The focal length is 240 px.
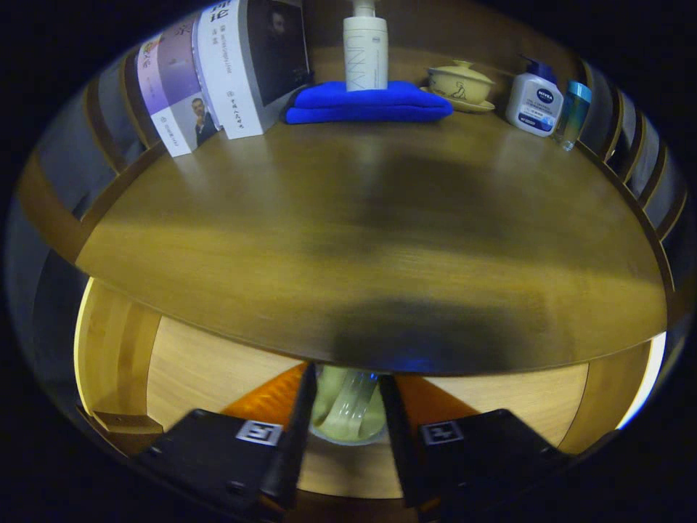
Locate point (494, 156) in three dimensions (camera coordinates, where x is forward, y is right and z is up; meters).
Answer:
(0.128, 0.101, 0.086)

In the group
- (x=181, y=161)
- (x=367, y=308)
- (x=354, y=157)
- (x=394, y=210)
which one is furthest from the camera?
(x=181, y=161)

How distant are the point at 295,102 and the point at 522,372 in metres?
0.233

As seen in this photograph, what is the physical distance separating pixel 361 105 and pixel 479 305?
0.573 feet

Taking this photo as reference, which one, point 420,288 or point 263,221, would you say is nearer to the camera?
point 420,288

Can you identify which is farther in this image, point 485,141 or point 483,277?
point 485,141

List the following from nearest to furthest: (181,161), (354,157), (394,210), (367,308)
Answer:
(367,308) → (394,210) → (354,157) → (181,161)

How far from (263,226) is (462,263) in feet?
0.269

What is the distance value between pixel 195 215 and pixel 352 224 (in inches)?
3.28

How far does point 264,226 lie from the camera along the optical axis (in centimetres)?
9.6

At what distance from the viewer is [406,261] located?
0.273ft

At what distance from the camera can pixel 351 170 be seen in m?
0.116

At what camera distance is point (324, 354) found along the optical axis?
66mm

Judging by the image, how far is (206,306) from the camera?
7.6cm

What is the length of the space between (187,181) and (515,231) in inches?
7.72

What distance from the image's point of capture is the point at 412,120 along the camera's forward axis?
0.504 feet

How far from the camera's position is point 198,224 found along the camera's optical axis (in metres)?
0.100

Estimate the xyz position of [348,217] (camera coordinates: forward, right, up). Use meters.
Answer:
(0.096, 0.000, 0.021)

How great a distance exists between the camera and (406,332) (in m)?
0.069

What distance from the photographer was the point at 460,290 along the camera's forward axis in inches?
2.98

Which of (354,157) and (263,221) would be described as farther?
(354,157)

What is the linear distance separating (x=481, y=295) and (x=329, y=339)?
0.180 feet

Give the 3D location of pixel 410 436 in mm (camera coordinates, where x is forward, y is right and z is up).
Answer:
(57, 21, -68)
